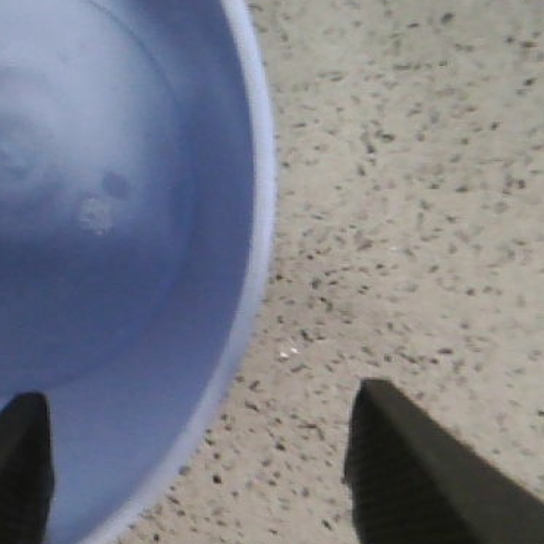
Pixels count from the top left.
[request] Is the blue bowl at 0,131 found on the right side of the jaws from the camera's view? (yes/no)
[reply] No.
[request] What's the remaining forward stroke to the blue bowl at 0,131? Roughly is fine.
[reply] 9 cm.
